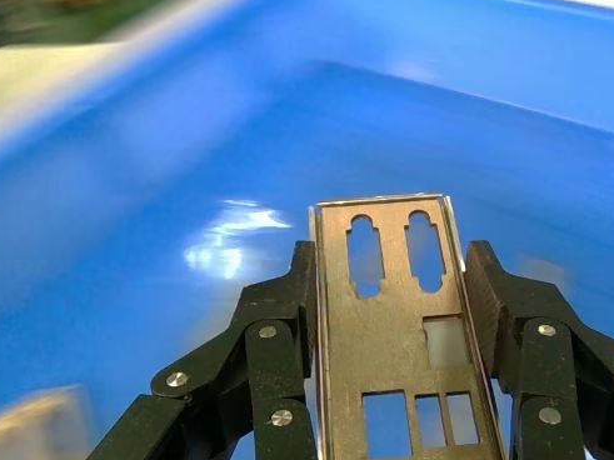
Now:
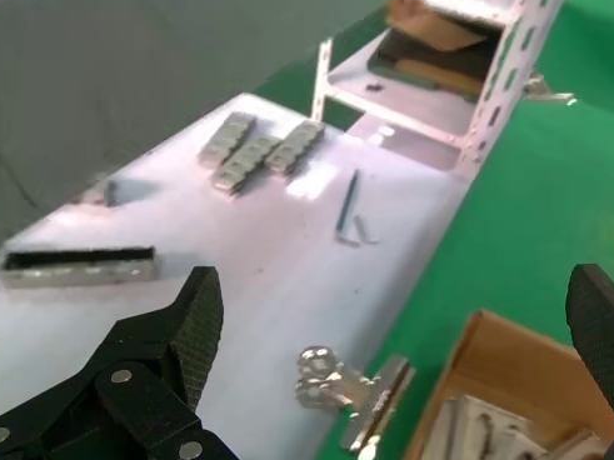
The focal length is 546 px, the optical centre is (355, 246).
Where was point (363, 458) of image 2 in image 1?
out of view
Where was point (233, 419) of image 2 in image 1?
out of view
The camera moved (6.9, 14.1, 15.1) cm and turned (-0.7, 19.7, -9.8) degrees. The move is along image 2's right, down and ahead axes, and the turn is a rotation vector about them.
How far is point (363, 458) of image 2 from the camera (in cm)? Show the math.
Same point in image 1: out of view, so can't triangulate
Estimated depth ≈ 29.8 cm
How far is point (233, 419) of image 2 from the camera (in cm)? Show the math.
Same point in image 1: out of view, so can't triangulate
Estimated depth ≈ 43.1 cm
